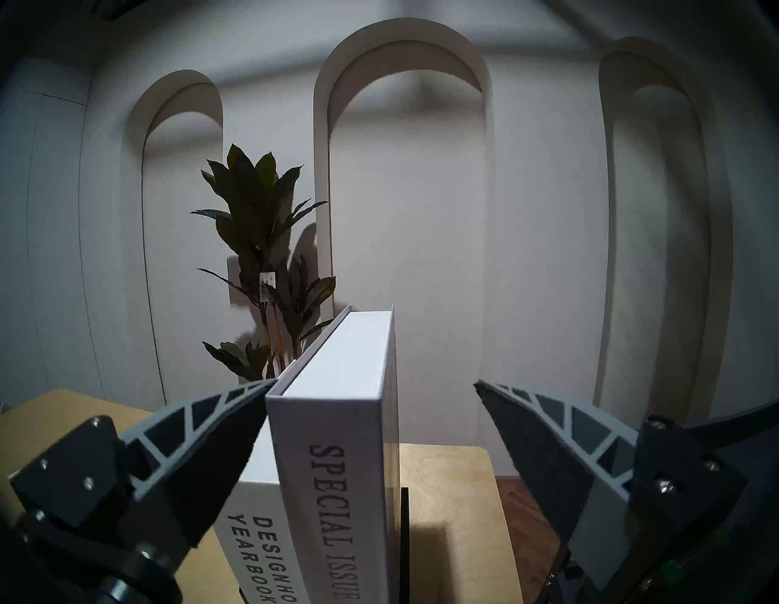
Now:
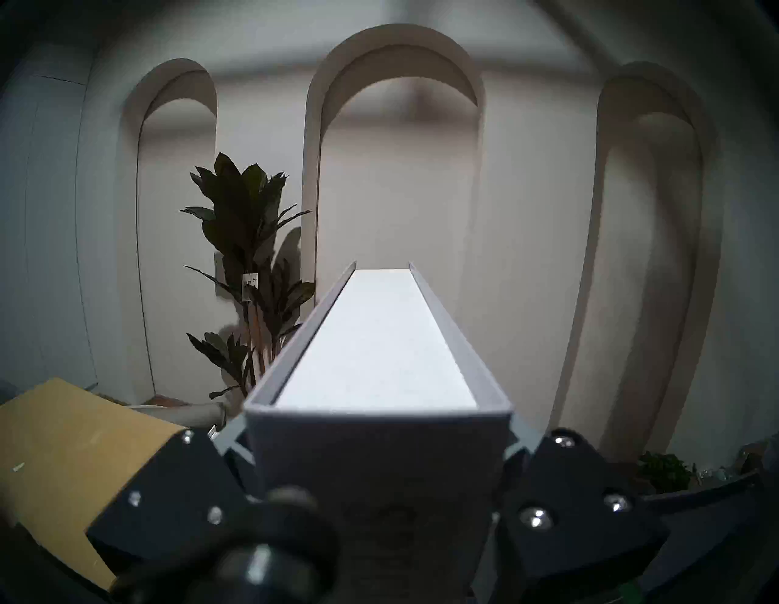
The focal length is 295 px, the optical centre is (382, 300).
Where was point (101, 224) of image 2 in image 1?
[107, 241]
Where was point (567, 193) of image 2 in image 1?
[583, 164]
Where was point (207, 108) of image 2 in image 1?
[212, 119]
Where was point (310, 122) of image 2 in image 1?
[317, 121]
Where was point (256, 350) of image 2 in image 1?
[276, 355]
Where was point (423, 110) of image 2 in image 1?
[428, 101]
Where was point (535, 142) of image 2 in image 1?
[545, 117]
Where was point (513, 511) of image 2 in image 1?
on the gripper
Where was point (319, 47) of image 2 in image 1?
[321, 46]
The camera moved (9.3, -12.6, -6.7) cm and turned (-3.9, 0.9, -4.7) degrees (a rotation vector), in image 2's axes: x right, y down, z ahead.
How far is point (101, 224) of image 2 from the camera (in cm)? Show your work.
In image 1: (107, 241)
Lens distortion: too large to triangulate
Depth by eye ≈ 156.5 cm
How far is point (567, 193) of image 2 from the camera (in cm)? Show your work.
In image 1: (583, 164)
Lens distortion: too large to triangulate
Depth by eye ≈ 117.4 cm
